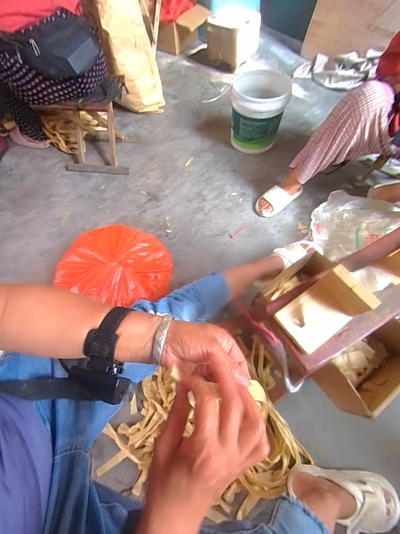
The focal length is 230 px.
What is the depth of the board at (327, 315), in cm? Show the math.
Edges: (292, 339), (362, 284)
True span ≈ 13.5 cm
Span in pixels = √((362 - 292)² + (339 - 284)²) = 89 px
Distance from the camera = focal length × true span / span in pixels = 230 × 13.5 / 89 = 34.9 cm
